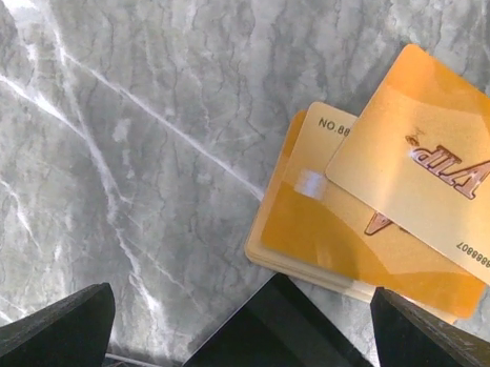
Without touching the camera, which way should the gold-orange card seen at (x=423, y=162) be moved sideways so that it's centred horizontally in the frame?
Left.
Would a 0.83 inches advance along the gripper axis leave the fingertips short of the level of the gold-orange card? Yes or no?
Yes.
